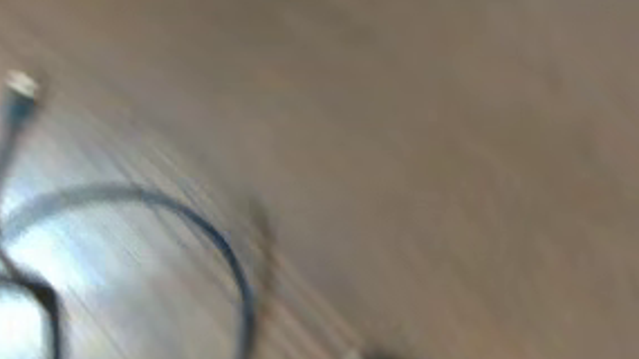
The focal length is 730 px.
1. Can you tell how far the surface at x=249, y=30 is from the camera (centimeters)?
~43.1cm
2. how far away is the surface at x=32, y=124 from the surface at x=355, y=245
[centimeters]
~24.8cm
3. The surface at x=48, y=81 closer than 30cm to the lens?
no
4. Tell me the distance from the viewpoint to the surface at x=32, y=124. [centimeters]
~48.2cm
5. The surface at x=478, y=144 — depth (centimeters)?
~36.3cm
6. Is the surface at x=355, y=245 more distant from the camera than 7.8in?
yes
